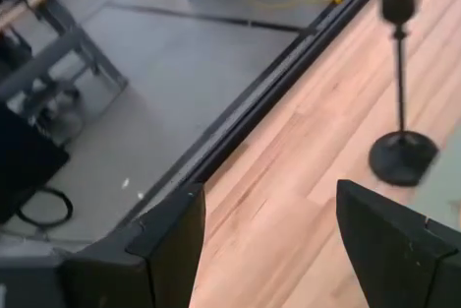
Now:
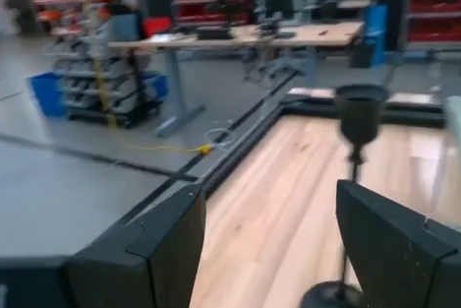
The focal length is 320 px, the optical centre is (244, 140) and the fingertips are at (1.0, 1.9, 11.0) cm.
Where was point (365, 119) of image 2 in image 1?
[400, 5]
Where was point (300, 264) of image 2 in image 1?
[379, 118]
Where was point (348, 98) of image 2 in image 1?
out of view
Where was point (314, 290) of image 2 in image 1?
[381, 139]
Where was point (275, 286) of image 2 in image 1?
[355, 135]
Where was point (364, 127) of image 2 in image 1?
[401, 11]
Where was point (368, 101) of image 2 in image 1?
out of view
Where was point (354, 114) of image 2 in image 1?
[390, 1]
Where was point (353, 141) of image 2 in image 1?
[393, 21]
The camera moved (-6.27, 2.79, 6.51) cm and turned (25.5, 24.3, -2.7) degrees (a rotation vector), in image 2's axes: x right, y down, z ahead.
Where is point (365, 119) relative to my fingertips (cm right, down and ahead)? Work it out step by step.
In image 1: (400, 5)
Lens distortion: small
Corrected for the turn = (400, 5) rotated by (-25.5, -24.3, 2.7) degrees = (248, 165)
Parallax in x = 248 − 365 = -117 px
Pixels from centre = 248 − 244 = 4 px
Depth = (focal length × move right − pixels from centre × move ahead) ÷ parallax = (320 × (-6.27) − 4 × 6.51) ÷ (-117) = (-2006.4 − 26.04) ÷ (-117) = -2032.44 ÷ (-117) = 17.4 cm
Right of the camera = (x − centre x) × depth ÷ focal length = (365 − 244) × 17.4 ÷ 320 = 6.6 cm
Down from the camera = (y − centre y) × depth ÷ focal length = (119 − 140) × 17.4 ÷ 320 = -1.1 cm
Offset = (right, down, depth) − fingertips = (6.6, -1.1, 17.4) − (1.0, 1.9, 11.0) = (5.6, -3.0, 6.4) cm
Is that point where the fingertips would close? no
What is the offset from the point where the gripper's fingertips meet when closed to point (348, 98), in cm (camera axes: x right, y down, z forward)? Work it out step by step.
In image 1: out of view, so can't triangulate
Depth by eye ≈ 17.3 cm
Right of the camera = (x − centre x) × depth ÷ focal length = (348 − 244) × 17.3 ÷ 320 = 5.6 cm
Down from the camera = (y − centre y) × depth ÷ focal length = (98 − 140) × 17.3 ÷ 320 = -2.3 cm
Offset = (right, down, depth) − fingertips = (5.6, -2.3, 17.3) − (1.0, 1.9, 11.0) = (4.6, -4.2, 6.3) cm
Is that point where the fingertips would close? no
